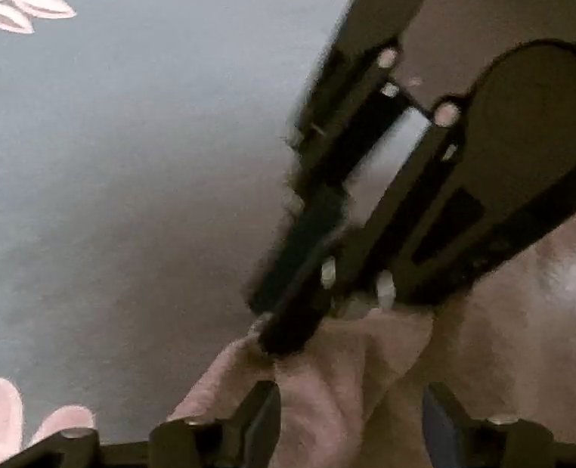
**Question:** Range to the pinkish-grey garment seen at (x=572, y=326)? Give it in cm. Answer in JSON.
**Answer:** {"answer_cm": 25.9}

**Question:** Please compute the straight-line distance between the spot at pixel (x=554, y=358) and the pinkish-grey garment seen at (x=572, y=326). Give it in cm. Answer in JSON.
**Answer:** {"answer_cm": 2.6}

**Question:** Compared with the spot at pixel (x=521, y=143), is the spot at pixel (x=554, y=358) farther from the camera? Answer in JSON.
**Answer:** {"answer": true}

